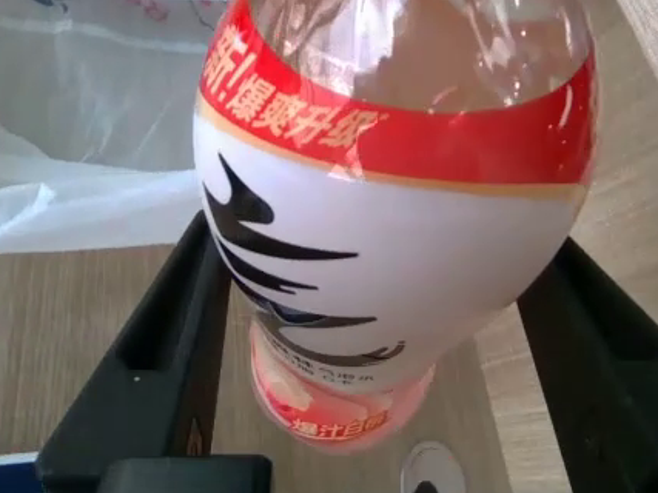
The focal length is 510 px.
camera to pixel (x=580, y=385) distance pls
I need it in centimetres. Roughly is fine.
9 cm
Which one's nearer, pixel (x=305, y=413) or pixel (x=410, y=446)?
Pixel (x=305, y=413)
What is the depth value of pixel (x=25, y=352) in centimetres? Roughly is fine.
27 cm
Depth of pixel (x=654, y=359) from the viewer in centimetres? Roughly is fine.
8 cm
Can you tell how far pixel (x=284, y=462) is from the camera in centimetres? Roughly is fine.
34 cm
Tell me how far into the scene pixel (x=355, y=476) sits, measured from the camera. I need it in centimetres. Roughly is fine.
37 cm
